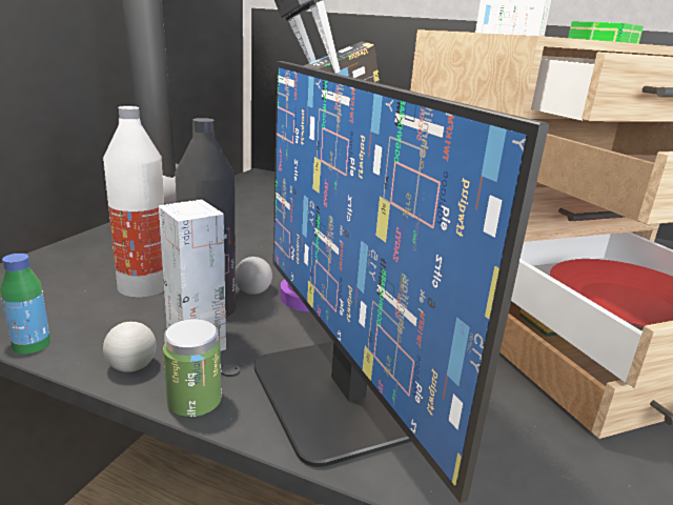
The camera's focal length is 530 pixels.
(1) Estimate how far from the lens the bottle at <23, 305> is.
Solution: 0.712 meters.
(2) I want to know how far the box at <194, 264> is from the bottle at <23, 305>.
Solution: 0.240 meters.
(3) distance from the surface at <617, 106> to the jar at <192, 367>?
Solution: 0.579 meters.
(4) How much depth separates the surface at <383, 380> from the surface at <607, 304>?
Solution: 0.203 meters.
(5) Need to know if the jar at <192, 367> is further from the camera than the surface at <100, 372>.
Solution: Nope.
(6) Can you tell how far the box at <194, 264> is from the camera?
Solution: 0.697 meters.
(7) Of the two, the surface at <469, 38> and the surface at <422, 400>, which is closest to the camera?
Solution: The surface at <422, 400>.
